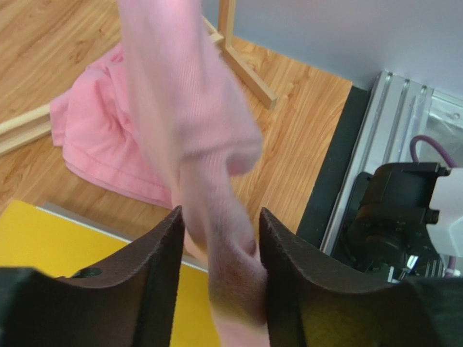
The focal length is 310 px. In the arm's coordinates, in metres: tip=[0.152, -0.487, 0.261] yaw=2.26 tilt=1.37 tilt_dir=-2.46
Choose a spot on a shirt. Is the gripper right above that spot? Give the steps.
Shirt: at (102, 141)
Going straight down, the gripper lands at: (221, 216)
Error right in the picture ≈ -0.155 m
Error up in the picture ≈ 0.189 m
Picture right, in the arm's axes = (cos(yaw), sin(yaw)) = (cos(2.26), sin(2.26)) = (-0.636, 0.772)
Picture up, in the arm's axes = (-sin(yaw), cos(yaw)) = (-0.772, -0.636)
Move = error right × picture right + error up × picture up = -0.155 × (-0.636, 0.772) + 0.189 × (-0.772, -0.636) = (-0.047, -0.240) m
Target = tip + move = (0.152, -0.487) + (-0.047, -0.240) = (0.105, -0.727) m
Distance to move = √((-0.047)² + (-0.240)²) = 0.245 m
Lined up (within 0.02 m)? 0.245 ≥ 0.02, so no
